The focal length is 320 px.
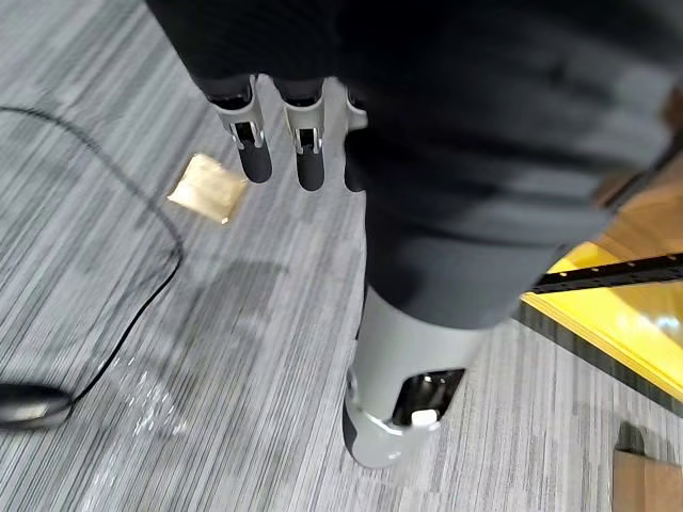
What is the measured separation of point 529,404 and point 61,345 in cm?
99.0

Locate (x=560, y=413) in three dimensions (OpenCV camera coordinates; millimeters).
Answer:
(572, 404, 881)

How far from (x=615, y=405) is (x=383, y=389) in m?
1.304

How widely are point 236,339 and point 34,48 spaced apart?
0.631m

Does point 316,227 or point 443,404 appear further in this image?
point 316,227

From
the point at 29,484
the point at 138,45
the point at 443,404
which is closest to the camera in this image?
the point at 443,404

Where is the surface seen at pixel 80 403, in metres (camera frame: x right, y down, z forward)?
(-0.416, 0.214, 0.496)

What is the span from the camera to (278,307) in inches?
24.95

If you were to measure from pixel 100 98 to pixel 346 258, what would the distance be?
1.796 ft

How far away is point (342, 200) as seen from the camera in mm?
731

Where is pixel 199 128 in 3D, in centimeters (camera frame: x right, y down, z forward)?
(-30.8, -27.7, 65.6)

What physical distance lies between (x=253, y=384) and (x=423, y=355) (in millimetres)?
584

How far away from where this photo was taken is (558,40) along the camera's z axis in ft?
0.132

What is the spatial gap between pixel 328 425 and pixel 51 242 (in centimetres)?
56.3

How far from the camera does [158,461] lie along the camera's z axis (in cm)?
51.8

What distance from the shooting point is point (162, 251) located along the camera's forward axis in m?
0.583

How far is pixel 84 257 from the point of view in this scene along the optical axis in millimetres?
532

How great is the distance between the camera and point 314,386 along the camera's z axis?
2.041 feet

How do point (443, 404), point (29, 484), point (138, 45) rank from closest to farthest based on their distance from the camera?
point (443, 404) < point (29, 484) < point (138, 45)

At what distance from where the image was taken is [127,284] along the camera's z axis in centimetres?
55.0

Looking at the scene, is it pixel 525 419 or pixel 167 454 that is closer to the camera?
pixel 167 454

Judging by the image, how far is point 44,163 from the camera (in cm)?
53.8

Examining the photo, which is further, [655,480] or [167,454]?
[655,480]
